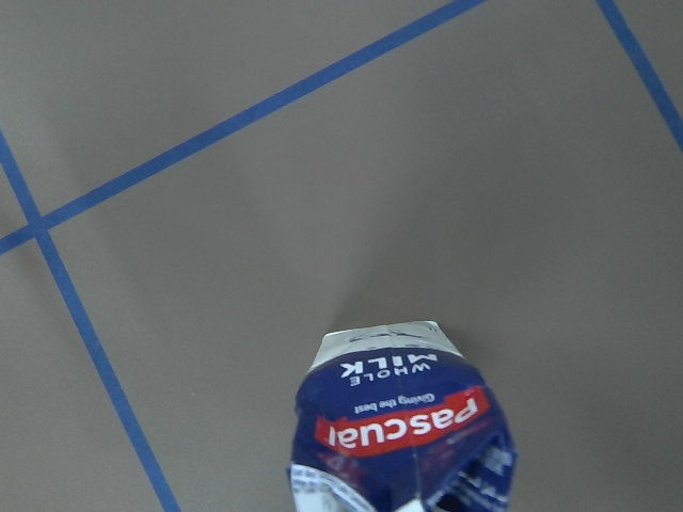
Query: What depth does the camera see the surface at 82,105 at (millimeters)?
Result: 334 millimeters or so.
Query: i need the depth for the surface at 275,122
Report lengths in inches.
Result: About 12.8 inches from the camera.
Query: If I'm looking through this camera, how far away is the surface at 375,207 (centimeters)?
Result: 32.0 centimeters from the camera.
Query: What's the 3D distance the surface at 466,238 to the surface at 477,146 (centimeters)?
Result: About 5.9 centimeters, straight-line.
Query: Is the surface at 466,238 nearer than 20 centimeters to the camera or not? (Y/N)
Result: N
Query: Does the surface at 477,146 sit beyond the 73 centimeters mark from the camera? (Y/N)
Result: N
